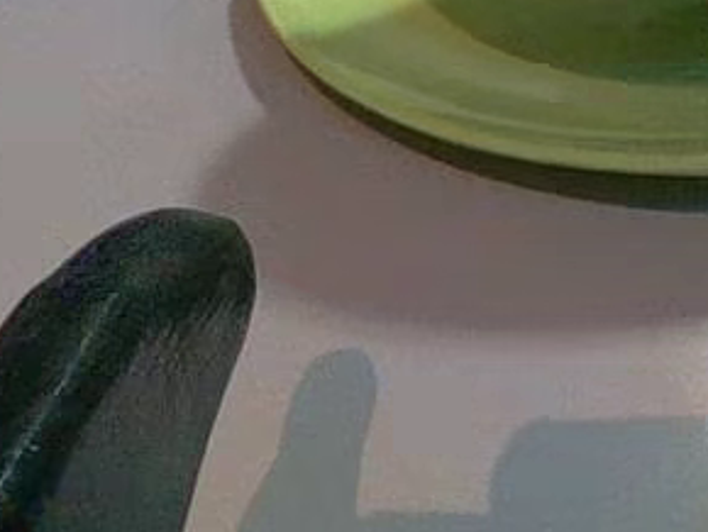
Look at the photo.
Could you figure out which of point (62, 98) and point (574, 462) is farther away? Point (62, 98).
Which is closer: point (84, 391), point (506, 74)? Point (84, 391).
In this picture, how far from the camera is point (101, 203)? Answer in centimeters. 21.3 cm.
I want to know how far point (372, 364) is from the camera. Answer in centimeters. 16.7 cm.
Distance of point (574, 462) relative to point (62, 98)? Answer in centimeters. 15.9 cm.
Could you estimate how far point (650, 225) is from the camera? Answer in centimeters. 17.5 cm.
